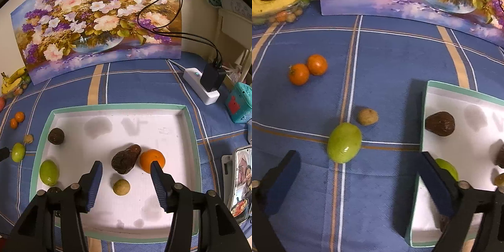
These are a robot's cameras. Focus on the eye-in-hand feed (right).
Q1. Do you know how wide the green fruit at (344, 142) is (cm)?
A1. 3.9 cm

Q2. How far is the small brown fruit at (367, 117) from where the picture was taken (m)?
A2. 0.200 m

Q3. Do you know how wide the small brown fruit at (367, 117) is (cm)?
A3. 2.9 cm

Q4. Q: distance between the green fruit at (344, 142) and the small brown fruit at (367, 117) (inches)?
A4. 1.9 in

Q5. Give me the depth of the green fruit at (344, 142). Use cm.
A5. 17.2 cm

